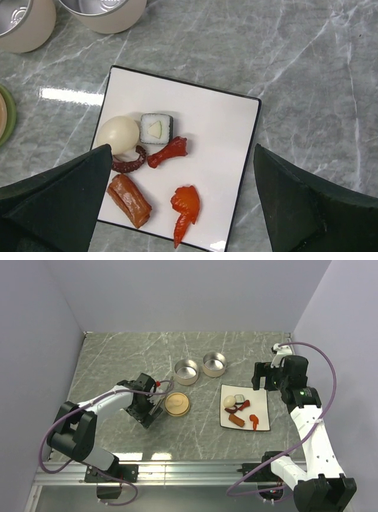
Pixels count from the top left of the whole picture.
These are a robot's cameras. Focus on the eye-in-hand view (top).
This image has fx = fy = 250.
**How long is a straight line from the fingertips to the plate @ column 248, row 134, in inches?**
8.2 inches from the fingertips.

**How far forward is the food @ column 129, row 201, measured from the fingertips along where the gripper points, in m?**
0.047 meters.

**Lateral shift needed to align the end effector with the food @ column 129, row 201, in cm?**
Probably 7.5 centimeters left.

